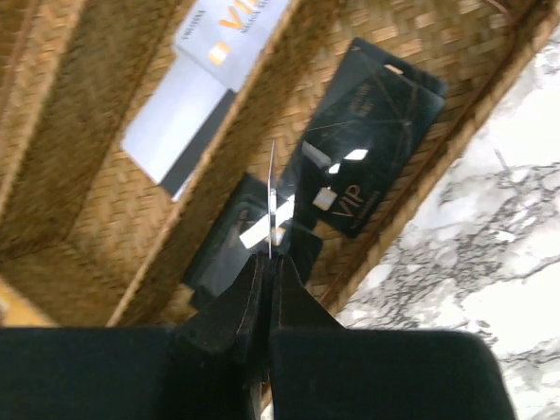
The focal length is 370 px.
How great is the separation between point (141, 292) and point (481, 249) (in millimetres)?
177

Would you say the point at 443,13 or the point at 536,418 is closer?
the point at 443,13

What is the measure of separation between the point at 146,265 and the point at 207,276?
2.49 inches

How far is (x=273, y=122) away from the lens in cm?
20.6

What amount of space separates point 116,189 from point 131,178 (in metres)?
0.01

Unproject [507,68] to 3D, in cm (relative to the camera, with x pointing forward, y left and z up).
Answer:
(12.6, -7.9, 4.9)

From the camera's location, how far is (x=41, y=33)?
0.24m

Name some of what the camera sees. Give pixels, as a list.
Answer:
- thin card (271, 197)

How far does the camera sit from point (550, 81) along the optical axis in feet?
0.56

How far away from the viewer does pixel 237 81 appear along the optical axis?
0.20m

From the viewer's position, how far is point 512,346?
0.640 ft

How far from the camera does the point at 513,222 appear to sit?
0.609ft

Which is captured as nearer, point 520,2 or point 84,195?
point 520,2

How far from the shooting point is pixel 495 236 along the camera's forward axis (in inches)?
7.44

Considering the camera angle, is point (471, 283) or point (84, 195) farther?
point (84, 195)

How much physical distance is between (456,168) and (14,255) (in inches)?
10.04

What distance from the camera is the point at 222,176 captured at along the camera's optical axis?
0.19 meters

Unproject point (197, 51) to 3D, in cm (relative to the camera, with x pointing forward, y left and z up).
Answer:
(20.7, 4.6, 8.7)
